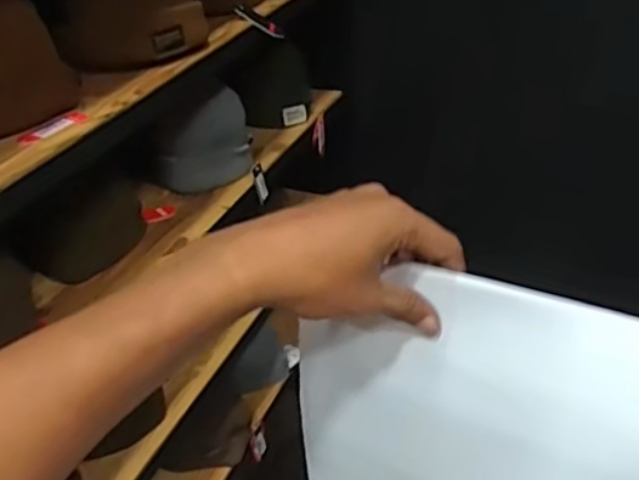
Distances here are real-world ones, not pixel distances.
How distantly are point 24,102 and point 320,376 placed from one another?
16.11 inches

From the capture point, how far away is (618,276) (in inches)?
50.38

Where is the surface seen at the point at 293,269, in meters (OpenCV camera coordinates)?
(-0.014, 0.016, 0.372)

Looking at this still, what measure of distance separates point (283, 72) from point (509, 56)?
40.0 centimetres

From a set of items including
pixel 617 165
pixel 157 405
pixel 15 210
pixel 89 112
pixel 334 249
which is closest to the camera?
pixel 334 249

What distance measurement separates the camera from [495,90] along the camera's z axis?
123.6cm

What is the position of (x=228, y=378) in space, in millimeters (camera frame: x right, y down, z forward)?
(-151, 231, 1169)

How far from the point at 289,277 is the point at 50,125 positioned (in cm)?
42.1

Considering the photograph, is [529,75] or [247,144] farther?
[529,75]

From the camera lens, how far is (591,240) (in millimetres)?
1269

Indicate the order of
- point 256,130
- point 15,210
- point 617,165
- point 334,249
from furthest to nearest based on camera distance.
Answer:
point 617,165 > point 256,130 > point 15,210 > point 334,249

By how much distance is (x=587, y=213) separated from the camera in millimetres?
1263

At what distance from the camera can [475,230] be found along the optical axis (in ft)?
4.159

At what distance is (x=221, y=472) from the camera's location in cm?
114.4

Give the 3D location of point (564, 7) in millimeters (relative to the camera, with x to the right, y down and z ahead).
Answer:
(408, -386, 1178)

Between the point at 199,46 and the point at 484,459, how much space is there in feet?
1.971

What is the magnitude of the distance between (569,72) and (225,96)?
0.601 meters

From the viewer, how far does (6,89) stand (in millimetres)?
667

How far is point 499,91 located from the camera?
123.1cm

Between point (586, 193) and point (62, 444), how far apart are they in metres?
1.111

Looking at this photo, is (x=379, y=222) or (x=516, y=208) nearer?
(x=379, y=222)

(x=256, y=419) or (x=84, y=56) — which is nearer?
(x=84, y=56)

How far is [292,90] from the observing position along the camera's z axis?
3.735 feet
